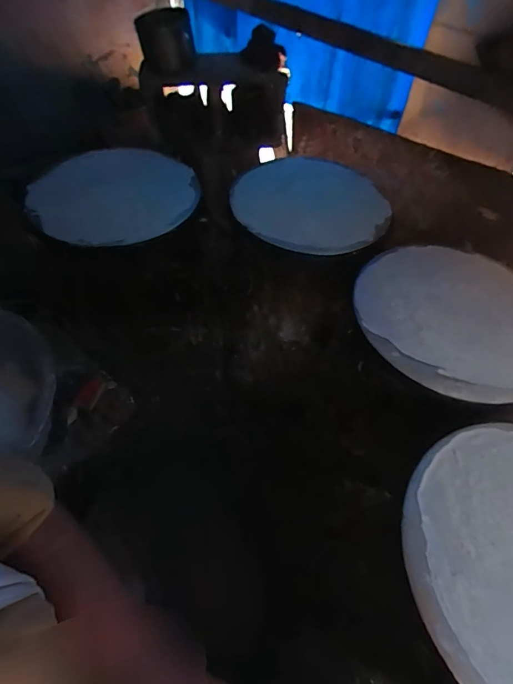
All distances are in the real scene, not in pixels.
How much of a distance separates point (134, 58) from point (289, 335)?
114.0 cm

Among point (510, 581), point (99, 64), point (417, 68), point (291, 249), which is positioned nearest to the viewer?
point (510, 581)

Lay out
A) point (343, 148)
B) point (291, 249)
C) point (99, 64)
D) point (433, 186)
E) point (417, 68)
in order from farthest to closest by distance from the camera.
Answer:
1. point (99, 64)
2. point (343, 148)
3. point (433, 186)
4. point (417, 68)
5. point (291, 249)

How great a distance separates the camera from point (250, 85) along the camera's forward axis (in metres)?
1.080

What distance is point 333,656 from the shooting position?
0.812 m

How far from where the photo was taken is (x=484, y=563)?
0.474 metres

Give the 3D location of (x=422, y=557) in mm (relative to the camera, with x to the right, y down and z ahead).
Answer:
(204, 264, 484)

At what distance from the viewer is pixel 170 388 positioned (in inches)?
53.17

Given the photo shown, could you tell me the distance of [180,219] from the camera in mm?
843

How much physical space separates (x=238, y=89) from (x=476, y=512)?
1.157 meters

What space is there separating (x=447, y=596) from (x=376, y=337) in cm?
38.5

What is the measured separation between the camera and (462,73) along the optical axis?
877 mm

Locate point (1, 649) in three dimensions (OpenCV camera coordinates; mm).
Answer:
(-153, 185, 237)

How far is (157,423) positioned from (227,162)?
2.825 ft

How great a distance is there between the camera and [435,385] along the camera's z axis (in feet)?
2.092

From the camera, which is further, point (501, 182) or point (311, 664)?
point (501, 182)

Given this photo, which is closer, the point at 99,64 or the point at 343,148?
the point at 343,148

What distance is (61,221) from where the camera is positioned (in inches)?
32.34

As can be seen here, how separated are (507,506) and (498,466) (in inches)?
2.18

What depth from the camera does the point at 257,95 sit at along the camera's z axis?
1.100 metres

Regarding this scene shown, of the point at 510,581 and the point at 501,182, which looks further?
the point at 501,182

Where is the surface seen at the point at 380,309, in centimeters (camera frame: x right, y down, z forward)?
(22.2, -5.8, 70.9)

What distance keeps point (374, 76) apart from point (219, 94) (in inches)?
17.09
